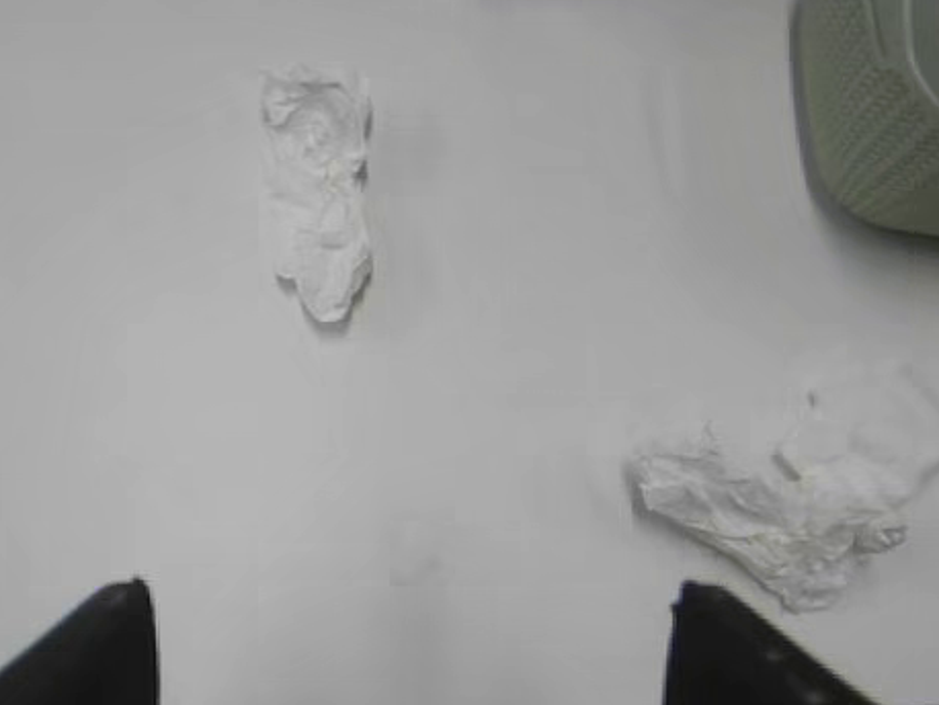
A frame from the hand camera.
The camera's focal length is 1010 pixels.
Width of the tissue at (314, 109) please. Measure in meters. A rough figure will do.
0.04 meters
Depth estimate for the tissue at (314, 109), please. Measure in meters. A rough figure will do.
0.40 meters
